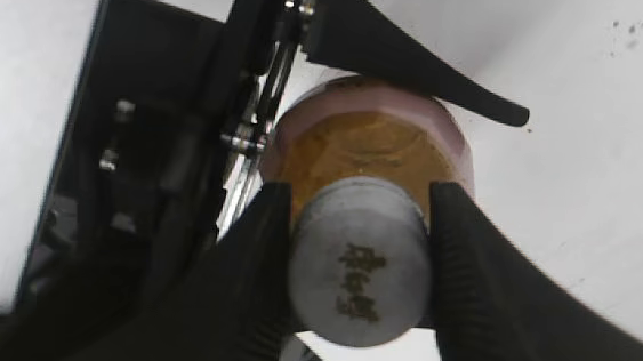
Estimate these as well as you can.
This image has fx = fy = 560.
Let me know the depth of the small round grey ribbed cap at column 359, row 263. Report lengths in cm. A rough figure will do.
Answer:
11
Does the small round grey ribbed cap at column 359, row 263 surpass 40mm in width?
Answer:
No.
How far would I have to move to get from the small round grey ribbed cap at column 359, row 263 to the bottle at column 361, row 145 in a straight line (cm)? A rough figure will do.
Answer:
5
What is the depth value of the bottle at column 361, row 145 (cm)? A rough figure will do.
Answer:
15
